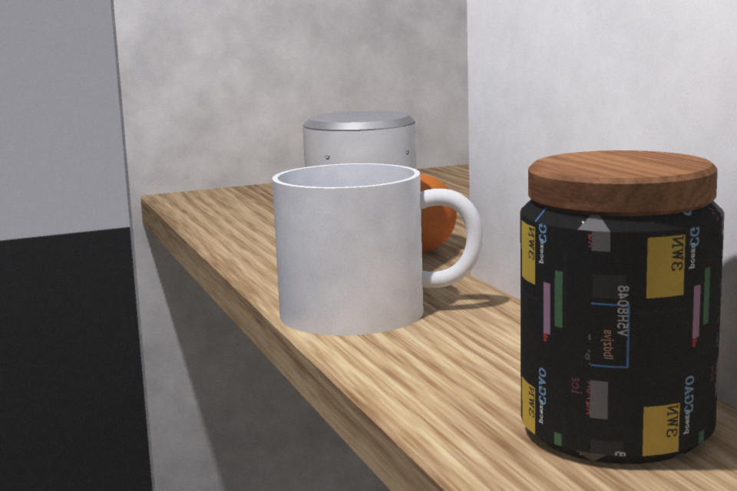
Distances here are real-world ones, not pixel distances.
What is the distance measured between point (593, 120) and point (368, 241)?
0.139m

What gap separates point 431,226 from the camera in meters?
0.781

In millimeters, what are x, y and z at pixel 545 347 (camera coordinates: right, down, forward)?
(72, 42, 445)

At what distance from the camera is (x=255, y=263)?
796 millimetres

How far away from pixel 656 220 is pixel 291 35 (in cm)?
74.4

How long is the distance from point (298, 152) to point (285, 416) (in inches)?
11.37

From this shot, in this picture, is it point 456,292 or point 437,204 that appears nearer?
point 437,204

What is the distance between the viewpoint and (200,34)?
1076mm

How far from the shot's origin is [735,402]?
498mm

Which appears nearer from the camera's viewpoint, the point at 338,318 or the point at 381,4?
the point at 338,318

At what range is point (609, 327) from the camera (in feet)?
1.398

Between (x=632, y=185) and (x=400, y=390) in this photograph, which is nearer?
(x=632, y=185)

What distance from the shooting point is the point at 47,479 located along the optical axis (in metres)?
2.383

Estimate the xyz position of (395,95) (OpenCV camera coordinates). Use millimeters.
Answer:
(29, -159, 1162)

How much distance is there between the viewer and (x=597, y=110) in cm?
57.5

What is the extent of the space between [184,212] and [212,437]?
29.2cm

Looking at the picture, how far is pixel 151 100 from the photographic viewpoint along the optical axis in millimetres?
1071

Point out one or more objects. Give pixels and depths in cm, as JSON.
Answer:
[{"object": "jar", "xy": [620, 304], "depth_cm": 42.3}]
